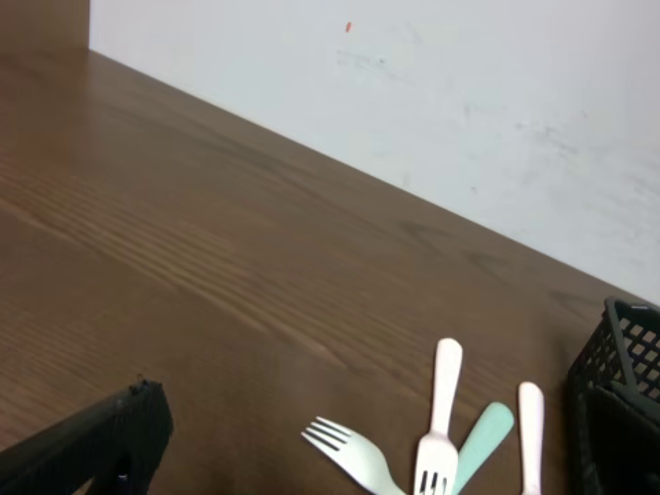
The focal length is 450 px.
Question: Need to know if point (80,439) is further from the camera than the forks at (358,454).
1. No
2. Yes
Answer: 1

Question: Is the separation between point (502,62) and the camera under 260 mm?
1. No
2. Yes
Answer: 1

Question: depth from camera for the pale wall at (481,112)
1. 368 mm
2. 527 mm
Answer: 2

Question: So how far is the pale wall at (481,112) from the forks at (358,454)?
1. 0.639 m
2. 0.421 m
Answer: 2

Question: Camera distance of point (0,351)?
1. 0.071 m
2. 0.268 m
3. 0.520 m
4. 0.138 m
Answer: 2

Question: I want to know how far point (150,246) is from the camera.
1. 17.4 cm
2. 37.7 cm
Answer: 2

